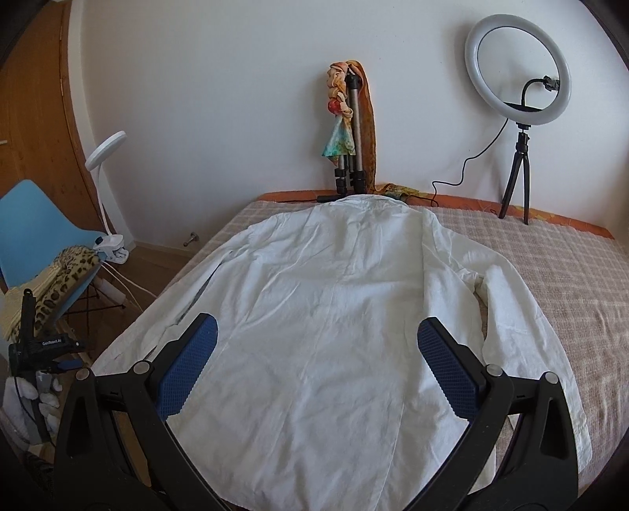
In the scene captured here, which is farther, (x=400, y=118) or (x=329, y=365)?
(x=400, y=118)

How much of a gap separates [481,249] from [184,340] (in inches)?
16.26

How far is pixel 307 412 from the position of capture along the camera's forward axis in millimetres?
204

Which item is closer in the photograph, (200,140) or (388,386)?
(388,386)

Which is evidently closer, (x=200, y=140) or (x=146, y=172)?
(x=200, y=140)

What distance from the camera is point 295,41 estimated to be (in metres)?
0.428

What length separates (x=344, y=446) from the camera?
169 mm

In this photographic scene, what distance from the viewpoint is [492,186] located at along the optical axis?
1.587 ft

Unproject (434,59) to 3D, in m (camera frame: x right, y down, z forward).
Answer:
(0.261, -0.413, 0.362)

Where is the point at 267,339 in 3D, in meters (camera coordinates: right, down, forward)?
(-0.061, 0.118, 0.288)

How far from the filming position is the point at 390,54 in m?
0.390

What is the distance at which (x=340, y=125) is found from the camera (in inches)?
19.02

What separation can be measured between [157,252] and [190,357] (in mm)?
1499

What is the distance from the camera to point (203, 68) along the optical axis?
527 mm

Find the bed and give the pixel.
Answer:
[570,283]

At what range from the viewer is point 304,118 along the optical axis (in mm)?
560

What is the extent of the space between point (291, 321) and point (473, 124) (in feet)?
1.846

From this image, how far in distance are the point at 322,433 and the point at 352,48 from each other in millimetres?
676
